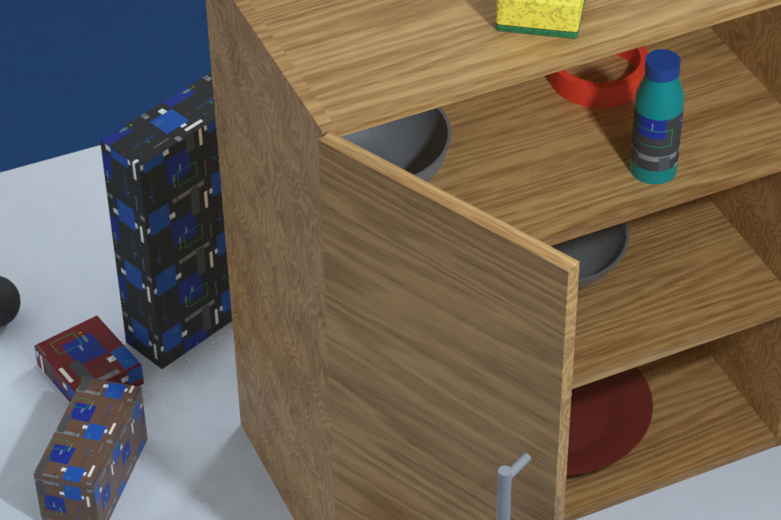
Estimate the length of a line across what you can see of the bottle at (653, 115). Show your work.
Physical span ≈ 4.2 cm
Opposite edges: (633, 114), (682, 118)
Span in pixels = √((682 − 633)² + (118 − 114)²) = 49 px
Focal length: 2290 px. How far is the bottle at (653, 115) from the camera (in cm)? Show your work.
Distance from the camera = focal length × physical span / span in pixels = 2290 × 4.2 / 49 = 196.3 cm
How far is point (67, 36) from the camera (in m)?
4.345
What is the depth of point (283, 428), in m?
2.189
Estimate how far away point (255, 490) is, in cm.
229.1
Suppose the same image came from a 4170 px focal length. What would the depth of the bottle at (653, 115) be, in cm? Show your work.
Distance from the camera = focal length × physical span / span in pixels = 4170 × 4.2 / 49 = 357.4 cm
